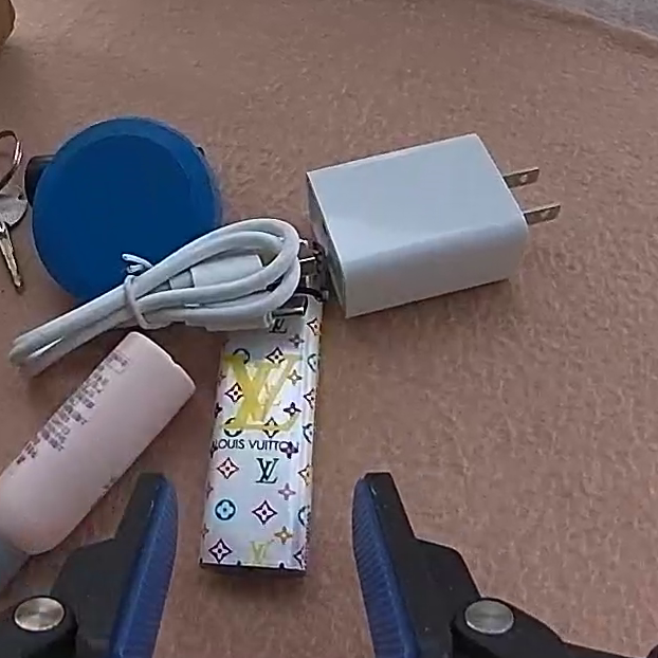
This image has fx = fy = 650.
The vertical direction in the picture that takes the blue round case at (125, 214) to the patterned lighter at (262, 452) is down.
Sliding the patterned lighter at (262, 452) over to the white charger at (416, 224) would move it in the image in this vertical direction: up.
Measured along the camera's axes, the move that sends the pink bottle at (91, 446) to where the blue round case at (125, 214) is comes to 0.2 cm right, 5.3 cm up and 2.4 cm forward.
